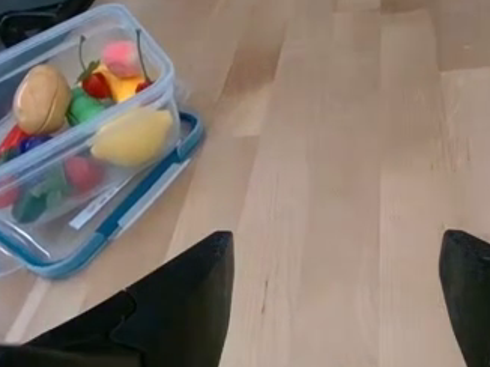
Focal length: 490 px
Tell me whether the yellow lemon at [133, 136] sits left of the fingers. Answer yes or no.

yes

How far must the end effector move forward until its tips are level with the yellow lemon at [133, 136]? Give it in cm. Round it.

about 23 cm

